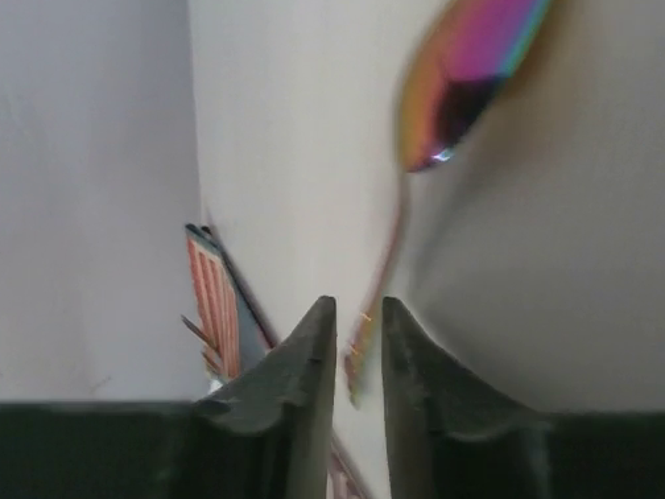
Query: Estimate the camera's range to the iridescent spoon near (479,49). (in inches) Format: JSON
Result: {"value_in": 3.8}
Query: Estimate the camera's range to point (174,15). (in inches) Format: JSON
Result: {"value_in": 17.9}
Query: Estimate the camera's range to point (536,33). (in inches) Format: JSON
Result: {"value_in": 3.8}
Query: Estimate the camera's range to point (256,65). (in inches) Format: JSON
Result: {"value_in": 10.4}
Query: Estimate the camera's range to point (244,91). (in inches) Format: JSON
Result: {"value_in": 11.5}
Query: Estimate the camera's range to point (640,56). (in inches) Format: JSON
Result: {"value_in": 3.1}
